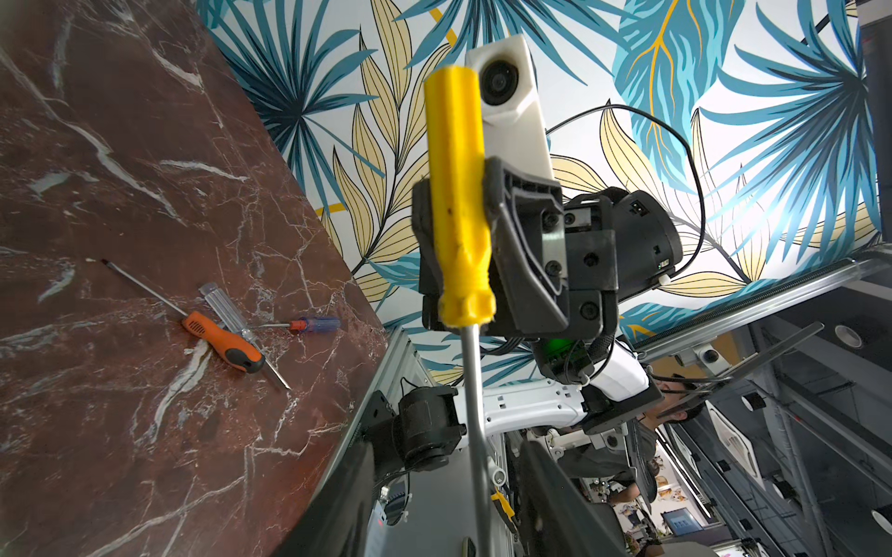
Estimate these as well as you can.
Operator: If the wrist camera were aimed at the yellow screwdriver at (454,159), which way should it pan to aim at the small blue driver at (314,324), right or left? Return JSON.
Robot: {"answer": "left"}
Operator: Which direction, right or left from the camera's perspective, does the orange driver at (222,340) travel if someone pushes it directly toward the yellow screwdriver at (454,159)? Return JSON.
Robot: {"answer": "right"}
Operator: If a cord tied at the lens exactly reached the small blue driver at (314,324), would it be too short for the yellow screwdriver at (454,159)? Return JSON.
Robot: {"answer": "no"}
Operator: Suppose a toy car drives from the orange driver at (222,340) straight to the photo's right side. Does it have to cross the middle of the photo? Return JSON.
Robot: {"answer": "yes"}
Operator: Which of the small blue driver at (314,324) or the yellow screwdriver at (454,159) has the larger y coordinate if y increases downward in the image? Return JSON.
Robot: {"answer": "the small blue driver"}
